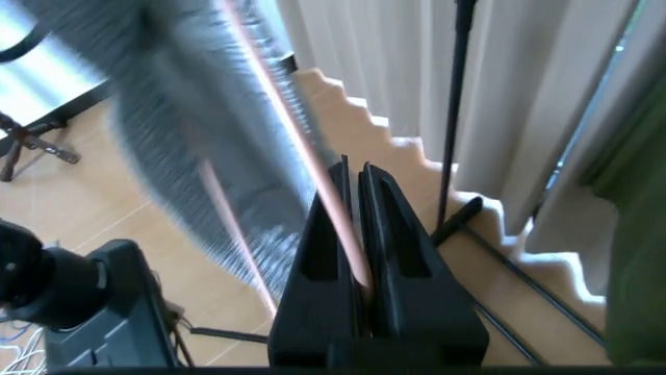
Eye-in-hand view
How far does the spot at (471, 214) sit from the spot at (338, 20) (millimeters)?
802 millimeters
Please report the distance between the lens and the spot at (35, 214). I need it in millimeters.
1860 millimeters
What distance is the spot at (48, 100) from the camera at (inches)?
83.0 inches
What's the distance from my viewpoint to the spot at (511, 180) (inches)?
38.6 inches
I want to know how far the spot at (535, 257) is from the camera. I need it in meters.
1.068 meters
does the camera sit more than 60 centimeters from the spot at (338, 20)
yes
